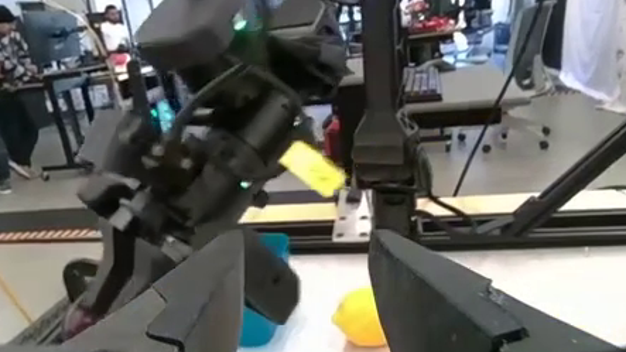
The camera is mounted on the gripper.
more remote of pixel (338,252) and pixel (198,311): pixel (338,252)
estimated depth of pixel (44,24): 12.6 ft
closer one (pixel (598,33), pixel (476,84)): pixel (476,84)
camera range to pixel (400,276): 0.3 ft
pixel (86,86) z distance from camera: 12.9 ft
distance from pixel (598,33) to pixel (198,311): 15.5 ft
